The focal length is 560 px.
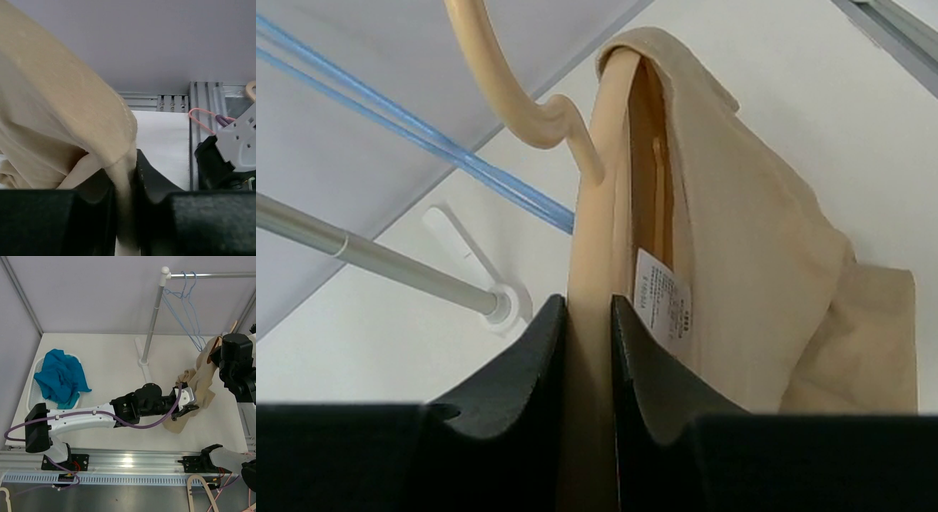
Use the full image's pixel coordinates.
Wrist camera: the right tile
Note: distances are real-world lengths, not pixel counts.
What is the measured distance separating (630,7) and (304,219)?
46.8cm

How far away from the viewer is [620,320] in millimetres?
126

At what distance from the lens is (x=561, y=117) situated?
0.135 m

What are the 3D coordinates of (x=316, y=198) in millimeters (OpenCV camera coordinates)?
(-356, -72, 702)

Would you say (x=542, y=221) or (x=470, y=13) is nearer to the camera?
(x=470, y=13)

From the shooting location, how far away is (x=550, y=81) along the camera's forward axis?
710 millimetres

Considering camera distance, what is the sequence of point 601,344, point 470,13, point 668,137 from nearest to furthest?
point 470,13 → point 601,344 → point 668,137

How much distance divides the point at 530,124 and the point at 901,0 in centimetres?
53.4

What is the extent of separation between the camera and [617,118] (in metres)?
0.177

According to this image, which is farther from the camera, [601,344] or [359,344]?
[359,344]

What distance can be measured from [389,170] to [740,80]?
0.448m

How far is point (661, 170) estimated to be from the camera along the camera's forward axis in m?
0.224

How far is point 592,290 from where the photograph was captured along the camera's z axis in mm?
139

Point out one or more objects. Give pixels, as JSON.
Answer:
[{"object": "cream hanger", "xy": [598, 197]}]

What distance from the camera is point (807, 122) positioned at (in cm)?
53.6

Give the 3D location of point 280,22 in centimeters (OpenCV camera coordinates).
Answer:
(-29.9, -22.1, 51.7)

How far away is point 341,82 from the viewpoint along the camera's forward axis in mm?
592

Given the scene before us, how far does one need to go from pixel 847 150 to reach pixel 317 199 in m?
0.619
